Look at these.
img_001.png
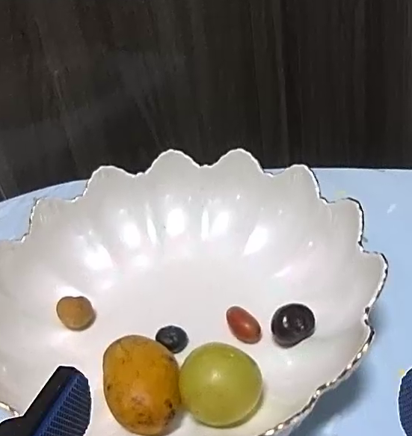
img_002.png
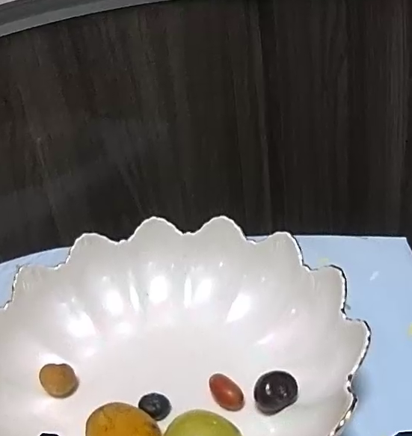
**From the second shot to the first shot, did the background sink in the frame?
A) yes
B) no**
B

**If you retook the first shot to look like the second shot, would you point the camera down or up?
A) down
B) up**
B

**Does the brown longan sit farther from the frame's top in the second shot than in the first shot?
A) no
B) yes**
B

